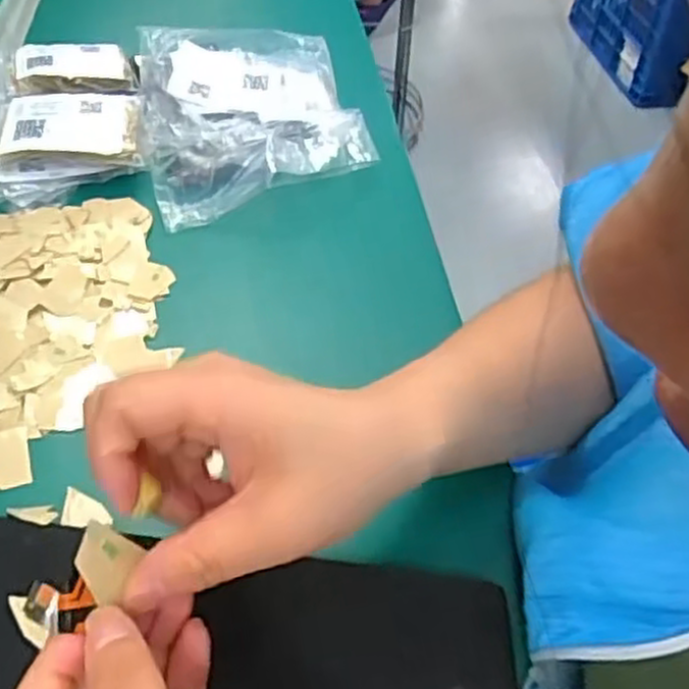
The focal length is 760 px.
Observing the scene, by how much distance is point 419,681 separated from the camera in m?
0.32

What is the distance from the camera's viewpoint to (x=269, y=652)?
1.050 ft

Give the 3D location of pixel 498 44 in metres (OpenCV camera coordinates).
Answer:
(0.447, -0.871, 2.137)

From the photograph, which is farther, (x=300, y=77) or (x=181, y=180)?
(x=300, y=77)

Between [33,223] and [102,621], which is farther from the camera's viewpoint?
[33,223]

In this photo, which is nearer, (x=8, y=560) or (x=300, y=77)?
(x=8, y=560)

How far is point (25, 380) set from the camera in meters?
0.38

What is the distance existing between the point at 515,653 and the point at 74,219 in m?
0.33

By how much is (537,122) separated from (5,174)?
1.83 m

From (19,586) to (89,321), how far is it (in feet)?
0.47

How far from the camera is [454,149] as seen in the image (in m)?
1.98

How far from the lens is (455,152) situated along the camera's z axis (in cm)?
197.4

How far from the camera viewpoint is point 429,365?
0.33 m

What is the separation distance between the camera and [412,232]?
49.4cm

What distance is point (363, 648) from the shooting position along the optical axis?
325mm

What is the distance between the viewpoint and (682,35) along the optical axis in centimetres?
166.2

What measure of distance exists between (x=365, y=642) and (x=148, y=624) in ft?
0.34

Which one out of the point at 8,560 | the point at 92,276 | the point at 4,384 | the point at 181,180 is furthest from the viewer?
the point at 181,180

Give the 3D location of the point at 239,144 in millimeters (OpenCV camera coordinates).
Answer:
(-68, -131, 475)

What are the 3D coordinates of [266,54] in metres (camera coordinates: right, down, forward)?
(-0.061, -0.233, 0.573)

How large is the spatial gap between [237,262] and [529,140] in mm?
1735

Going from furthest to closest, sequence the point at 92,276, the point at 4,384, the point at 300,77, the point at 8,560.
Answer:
the point at 300,77
the point at 92,276
the point at 4,384
the point at 8,560

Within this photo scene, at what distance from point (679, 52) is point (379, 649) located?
1732mm
